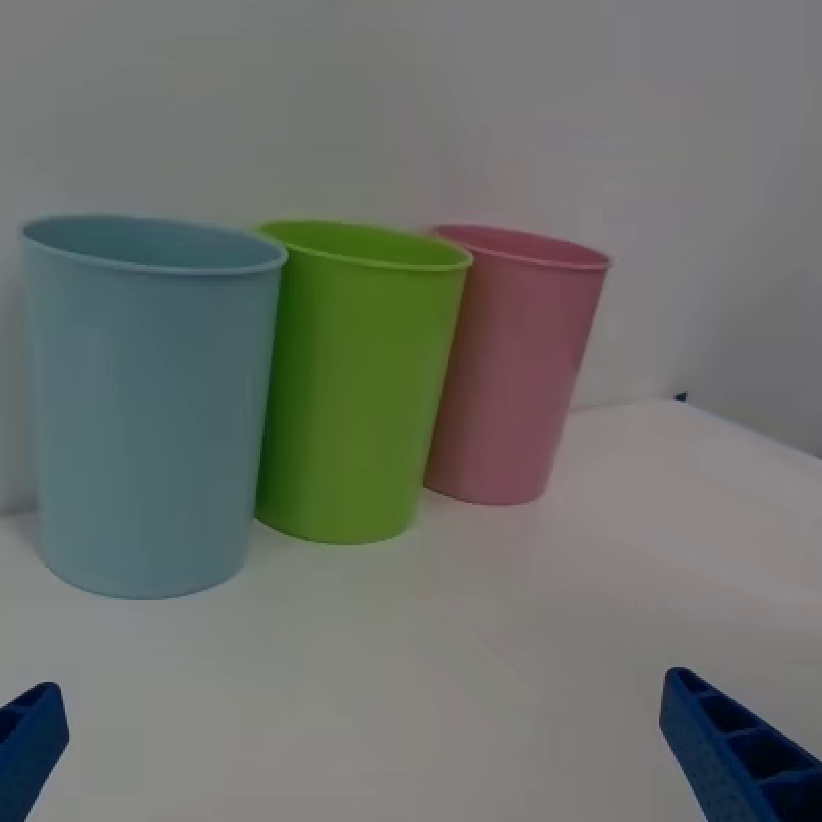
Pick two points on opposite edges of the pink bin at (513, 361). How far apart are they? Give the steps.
Physical span ≈ 26.6 cm
Edge pixels: (496, 505), (521, 232)
Apparent span = √((521 − 496)² + (505 − 232)²) = 274 px
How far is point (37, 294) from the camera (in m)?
0.461
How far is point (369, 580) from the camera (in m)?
0.594
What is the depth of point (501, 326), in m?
0.659
